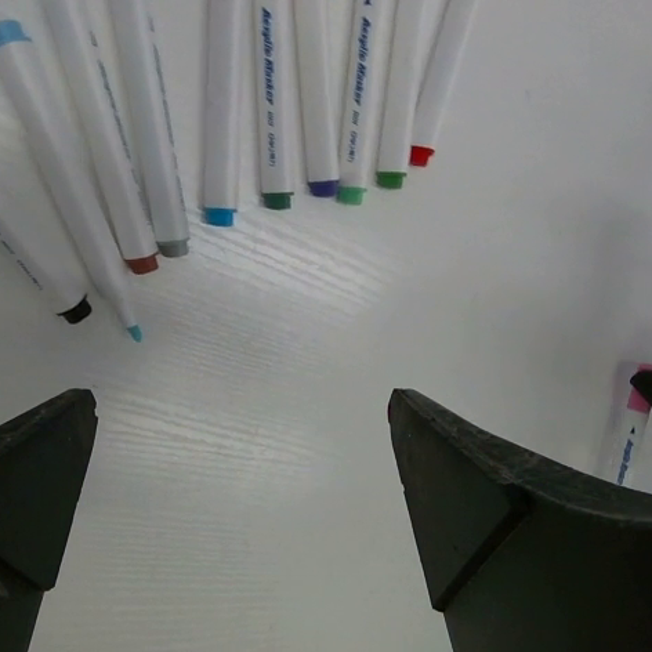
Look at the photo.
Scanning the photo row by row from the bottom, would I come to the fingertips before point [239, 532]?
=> No.
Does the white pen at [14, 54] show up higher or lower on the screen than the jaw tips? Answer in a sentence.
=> The white pen at [14, 54] is higher in the picture.
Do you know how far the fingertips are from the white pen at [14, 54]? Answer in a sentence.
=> The Euclidean distance from the gripper fingertips to the white pen at [14, 54] is 12.8 cm.
